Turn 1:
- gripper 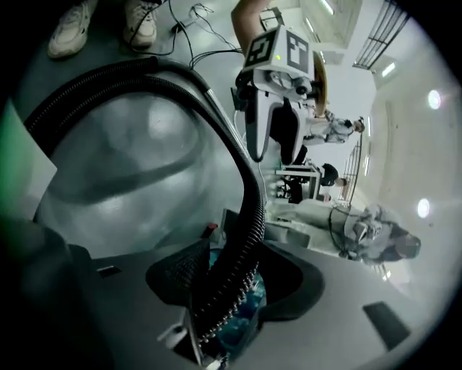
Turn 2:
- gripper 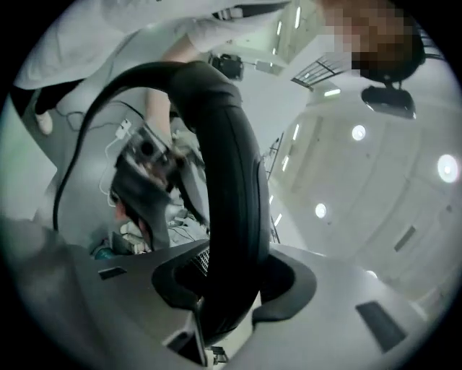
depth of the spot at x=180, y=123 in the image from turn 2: 2079 millimetres.
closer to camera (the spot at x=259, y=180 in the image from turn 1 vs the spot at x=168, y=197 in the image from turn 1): The spot at x=168, y=197 in the image from turn 1.
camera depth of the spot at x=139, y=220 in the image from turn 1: 236 millimetres.
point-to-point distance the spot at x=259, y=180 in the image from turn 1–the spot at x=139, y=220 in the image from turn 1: 1088 millimetres.
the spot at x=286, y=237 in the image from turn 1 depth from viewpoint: 392 millimetres.
